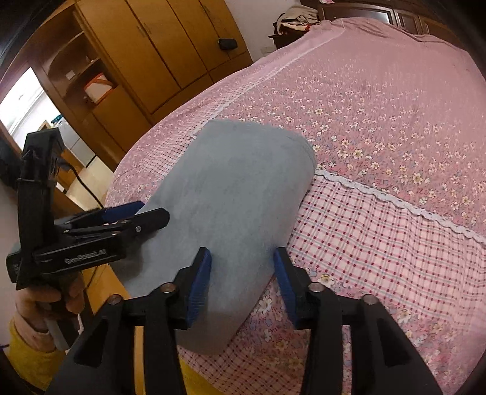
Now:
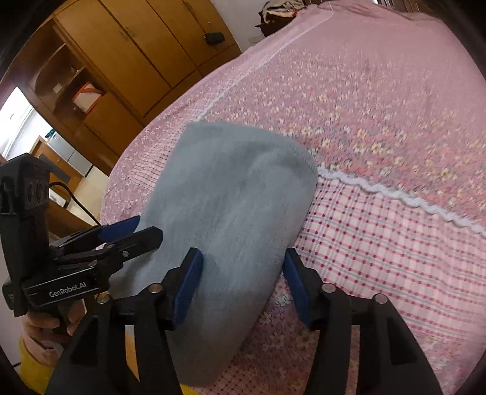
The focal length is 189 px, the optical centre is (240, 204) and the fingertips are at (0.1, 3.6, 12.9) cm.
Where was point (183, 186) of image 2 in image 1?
[193, 177]
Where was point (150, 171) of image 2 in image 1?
[162, 162]
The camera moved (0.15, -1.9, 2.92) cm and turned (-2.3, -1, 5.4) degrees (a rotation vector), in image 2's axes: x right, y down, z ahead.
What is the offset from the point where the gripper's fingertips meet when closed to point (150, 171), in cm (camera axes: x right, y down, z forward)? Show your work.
Match in image 1: (162, 162)
Lens distortion: small
Without the rotation = (162, 162) rotated by (2.3, 1, -5.4) degrees = (161, 162)
Parallax in x = 161 - 150 = 11 px
Pixels from centre = 161 - 240 = -79 px
Depth = (focal length * move right - pixels from centre * move ahead) / parallax = (189 * 0.15 - (-79) * 2.92) / 11 = (28.35 - (-230.68)) / 11 = 259.03 / 11 = 23.5 cm
Right of the camera ~ -12.3 cm
Down from the camera ~ -4.5 cm
From the fingertips = (right, down, depth) - fingertips = (-12.3, -4.5, 23.5) - (0.1, 3.6, 12.9) = (-12.4, -8.1, 10.6) cm
Between the fingers? no
